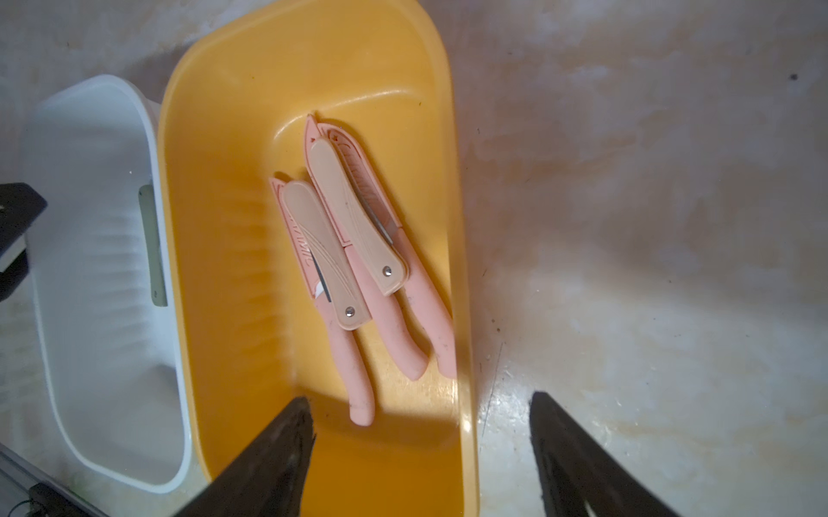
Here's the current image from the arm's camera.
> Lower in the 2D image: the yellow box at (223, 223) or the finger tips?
The finger tips
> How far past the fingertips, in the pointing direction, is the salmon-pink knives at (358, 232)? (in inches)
About 4.5 in
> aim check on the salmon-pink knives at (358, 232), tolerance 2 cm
No
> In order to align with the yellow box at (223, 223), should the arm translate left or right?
Left
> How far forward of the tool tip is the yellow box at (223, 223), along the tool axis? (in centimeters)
About 12.1 cm
